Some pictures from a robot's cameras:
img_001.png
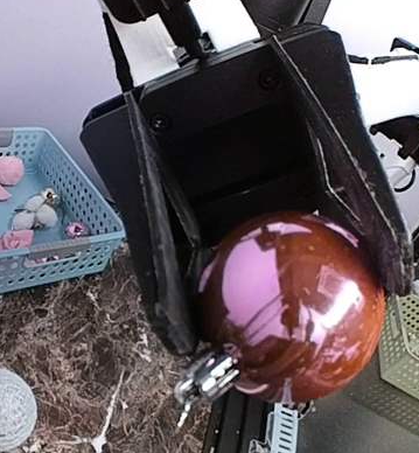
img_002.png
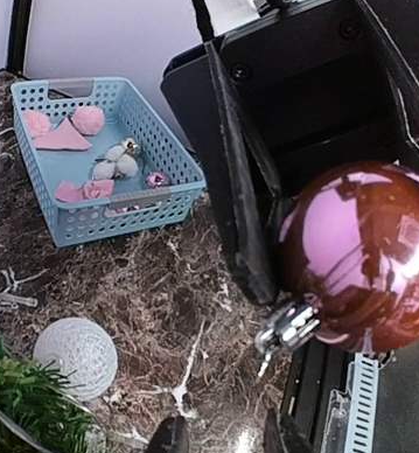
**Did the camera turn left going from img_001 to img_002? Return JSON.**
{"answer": "yes"}

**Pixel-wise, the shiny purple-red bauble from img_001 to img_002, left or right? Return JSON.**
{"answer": "right"}

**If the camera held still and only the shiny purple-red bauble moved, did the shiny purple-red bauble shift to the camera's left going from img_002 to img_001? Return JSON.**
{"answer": "yes"}

